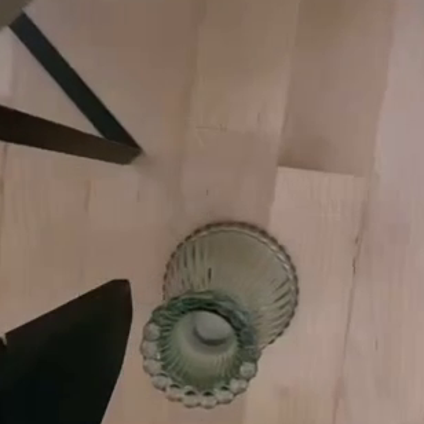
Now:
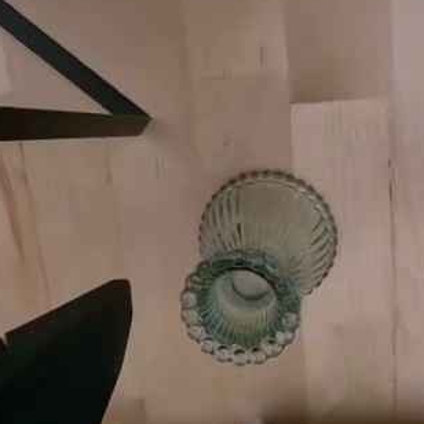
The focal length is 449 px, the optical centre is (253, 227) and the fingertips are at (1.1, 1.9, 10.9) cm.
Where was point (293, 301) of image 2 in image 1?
[254, 351]
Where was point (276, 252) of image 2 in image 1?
[241, 302]
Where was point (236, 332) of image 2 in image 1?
[190, 373]
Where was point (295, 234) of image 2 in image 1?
[261, 288]
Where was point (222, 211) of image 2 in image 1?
[194, 253]
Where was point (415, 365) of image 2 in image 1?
out of view
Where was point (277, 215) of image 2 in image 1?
[247, 267]
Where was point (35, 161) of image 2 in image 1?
[15, 170]
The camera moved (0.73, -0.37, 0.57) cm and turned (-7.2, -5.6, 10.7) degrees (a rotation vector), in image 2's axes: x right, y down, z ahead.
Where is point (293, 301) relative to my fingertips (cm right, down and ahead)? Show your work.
Same point in image 1: (254, 351)
Lens distortion: small
Without the rotation = (254, 351) rotated by (7.2, 5.6, -10.7) degrees = (315, 287)
Parallax in x = 315 - 293 = 22 px
Pixels from centre = 315 - 253 = 62 px
Depth = (focal length * move right - pixels from centre * move ahead) / parallax = (449 * 0.73 - 62 * 0.57) / 22 = (327.77 - 35.34) / 22 = 292.43 / 22 = 13.3 cm
Right of the camera = (x - centre x) * depth / focal length = (293 - 253) * 13.3 / 449 = 1.2 cm
Down from the camera = (y - centre y) * depth / focal length = (301 - 227) * 13.3 / 449 = 2.2 cm
Offset = (right, down, depth) - fingertips = (1.2, 2.2, 13.3) - (1.1, 1.9, 10.9) = (0.1, 0.3, 2.4) cm
Between the fingers? no
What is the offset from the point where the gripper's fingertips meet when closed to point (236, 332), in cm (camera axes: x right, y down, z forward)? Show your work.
Same point in image 1: (190, 373)
Lens distortion: small
Without the rotation = (190, 373) rotated by (7.2, 5.6, -10.7) degrees = (257, 317)
Parallax in x = 257 - 236 = 21 px
Pixels from centre = 257 - 253 = 4 px
Depth = (focal length * move right - pixels from centre * move ahead) / parallax = (449 * 0.73 - 4 * 0.57) / 21 = (327.77 - 2.28) / 21 = 325.49 / 21 = 15.5 cm
Right of the camera = (x - centre x) * depth / focal length = (236 - 253) * 15.5 / 449 = -0.6 cm
Down from the camera = (y - centre y) * depth / focal length = (332 - 227) * 15.5 / 449 = 3.6 cm
Offset = (right, down, depth) - fingertips = (-0.6, 3.6, 15.5) - (1.1, 1.9, 10.9) = (-1.7, 1.7, 4.6) cm
Between the fingers? no
